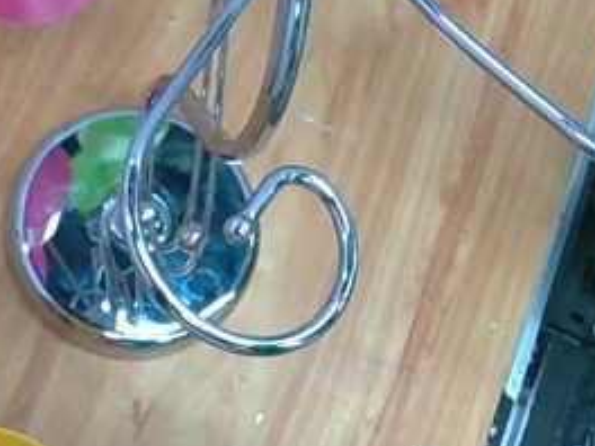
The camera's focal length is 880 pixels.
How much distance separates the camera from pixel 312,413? 52.0 centimetres
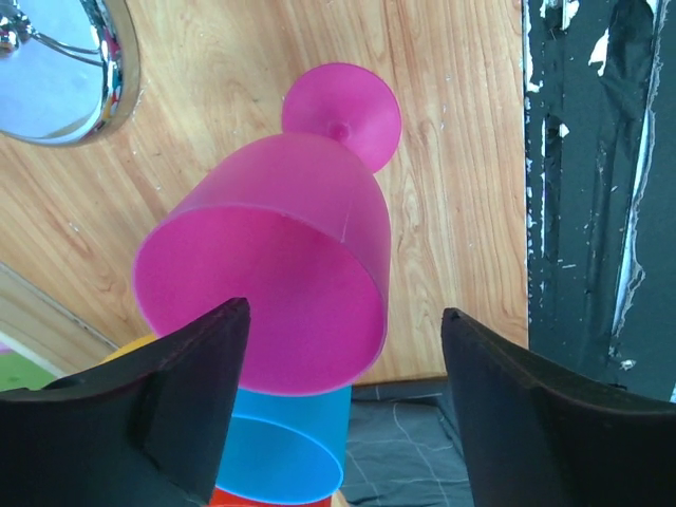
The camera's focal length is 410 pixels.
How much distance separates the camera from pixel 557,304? 32.2 centimetres
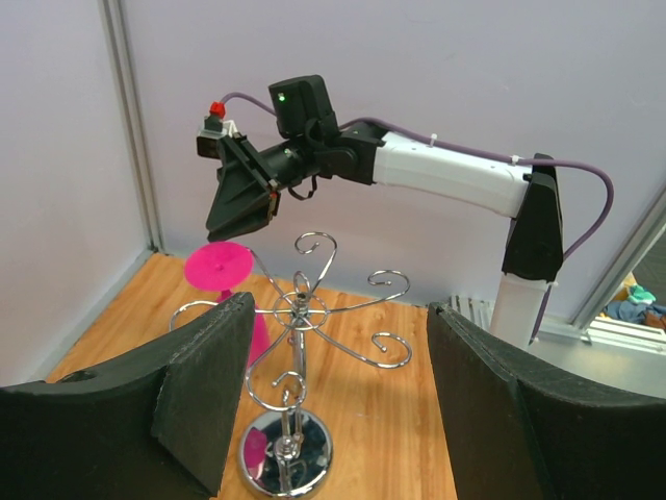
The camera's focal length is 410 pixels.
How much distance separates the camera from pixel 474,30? 62.7 centimetres
